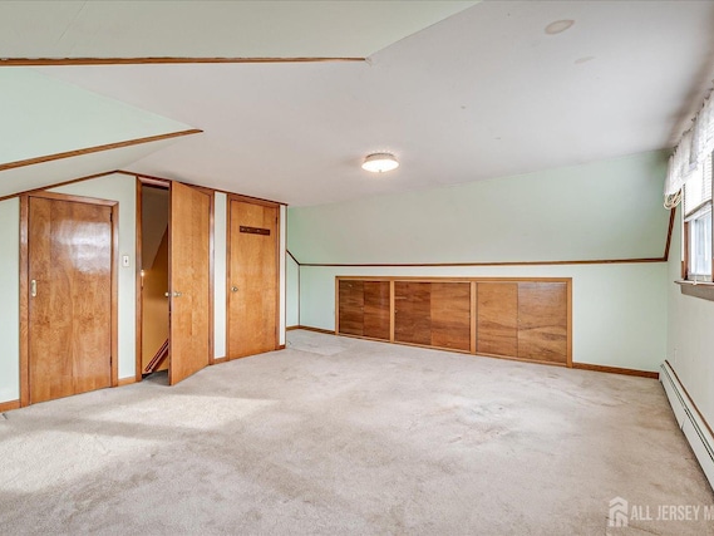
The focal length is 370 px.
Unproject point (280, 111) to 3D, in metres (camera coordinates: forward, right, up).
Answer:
(2.07, -0.44, 0.89)

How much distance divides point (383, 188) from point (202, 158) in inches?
74.5

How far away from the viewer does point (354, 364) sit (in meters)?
4.25

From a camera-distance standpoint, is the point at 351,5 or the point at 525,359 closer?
the point at 351,5

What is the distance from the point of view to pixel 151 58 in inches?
52.4

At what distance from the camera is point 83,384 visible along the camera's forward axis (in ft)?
10.3

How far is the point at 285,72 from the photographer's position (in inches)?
64.6

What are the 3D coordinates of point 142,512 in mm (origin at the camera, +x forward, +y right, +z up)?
(1613, -971, -1105)

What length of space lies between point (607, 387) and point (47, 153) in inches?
179

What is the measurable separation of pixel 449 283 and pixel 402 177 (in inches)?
76.6

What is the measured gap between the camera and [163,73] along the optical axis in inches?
63.7

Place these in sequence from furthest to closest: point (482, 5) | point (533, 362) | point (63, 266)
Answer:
point (533, 362) > point (63, 266) > point (482, 5)

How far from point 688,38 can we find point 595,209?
7.64 ft

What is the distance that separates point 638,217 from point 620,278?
28.9 inches

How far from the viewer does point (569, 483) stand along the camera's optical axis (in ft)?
6.32

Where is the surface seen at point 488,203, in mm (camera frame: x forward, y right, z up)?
(3910, 1368, 668)

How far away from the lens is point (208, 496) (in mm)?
1745

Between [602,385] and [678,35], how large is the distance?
10.0 ft

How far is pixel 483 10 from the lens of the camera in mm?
1277

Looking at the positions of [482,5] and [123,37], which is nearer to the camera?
[123,37]

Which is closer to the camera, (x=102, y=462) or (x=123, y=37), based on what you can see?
(x=123, y=37)

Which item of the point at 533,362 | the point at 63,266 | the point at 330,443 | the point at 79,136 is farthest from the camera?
the point at 533,362

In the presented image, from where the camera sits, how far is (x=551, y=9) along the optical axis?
4.21 feet
